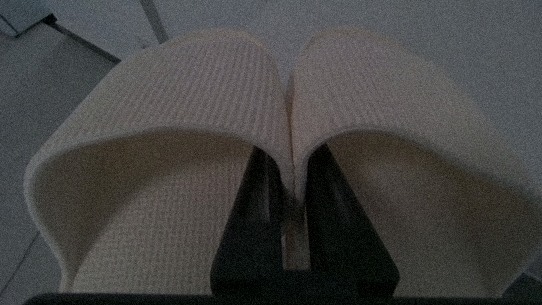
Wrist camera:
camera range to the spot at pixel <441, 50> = 35.5 centimeters
